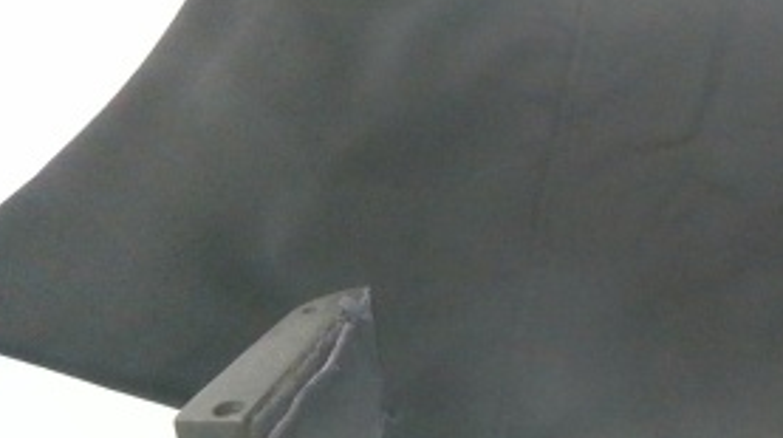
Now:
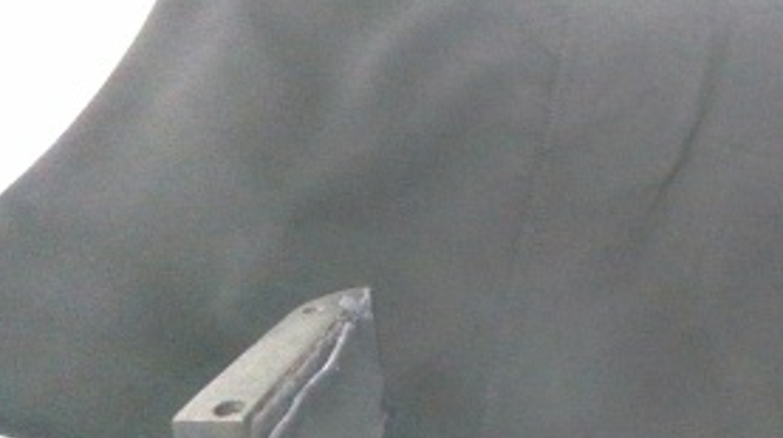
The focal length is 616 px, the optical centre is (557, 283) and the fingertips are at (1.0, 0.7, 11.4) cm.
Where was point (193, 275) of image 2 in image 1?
[232, 235]
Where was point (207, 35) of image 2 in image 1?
[245, 10]
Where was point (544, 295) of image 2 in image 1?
[559, 258]
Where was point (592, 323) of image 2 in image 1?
[603, 286]
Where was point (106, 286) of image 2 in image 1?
[147, 248]
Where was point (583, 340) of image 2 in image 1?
[597, 302]
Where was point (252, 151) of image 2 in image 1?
[290, 114]
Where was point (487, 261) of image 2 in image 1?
[508, 223]
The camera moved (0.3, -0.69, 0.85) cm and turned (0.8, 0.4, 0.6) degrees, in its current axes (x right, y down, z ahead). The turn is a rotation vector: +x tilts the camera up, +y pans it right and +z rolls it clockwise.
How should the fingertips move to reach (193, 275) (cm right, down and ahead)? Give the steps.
Same point in image 1: (232, 235)
Lens distortion: small
With the camera's turn undone = (232, 235) rotated by (-0.8, -0.4, -0.6) degrees = (226, 247)
Disparity in x = 226 − 193 = 33 px
Pixels from centre = 226 − 557 = -331 px
Depth = (focal length × move right − pixels from centre × move ahead) / disparity = (616 × 0.3 − (-331) × 0.85) / 33 = (184.8 − (-281.35)) / 33 = 466.15 / 33 = 14.1 cm
Right of the camera = (x − centre x) × depth / focal length = (193 − 557) × 14.1 / 616 = -8.3 cm
Down from the camera = (y − centre y) × depth / focal length = (275 − 283) × 14.1 / 616 = -0.2 cm
Offset = (right, down, depth) − fingertips = (-8.3, -0.2, 14.1) − (1.0, 0.7, 11.4) = (-9.3, -0.9, 2.7) cm
If I closed now, would that point be between the fingertips? no
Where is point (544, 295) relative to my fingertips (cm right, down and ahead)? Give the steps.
Same point in image 1: (559, 258)
Lens distortion: small
With the camera's turn undone = (559, 258) rotated by (-0.8, -0.4, -0.6) degrees = (554, 267)
Disparity in y = 267 − 295 = -28 px
Pixels from centre = 267 − 283 = -16 px
Depth = (focal length × move down − pixels from centre × move ahead) / disparity = (616 × (-0.69) − (-16) × 0.85) / (-28) = (-425.04 − (-13.6)) / (-28) = -411.44 / (-28) = 14.7 cm
Right of the camera = (x − centre x) × depth / focal length = (544 − 557) × 14.7 / 616 = -0.3 cm
Down from the camera = (y − centre y) × depth / focal length = (295 − 283) × 14.7 / 616 = 0.3 cm
Offset = (right, down, depth) − fingertips = (-0.3, 0.3, 14.7) − (1.0, 0.7, 11.4) = (-1.3, -0.4, 3.3) cm
If I closed now, would that point be between the fingertips? no
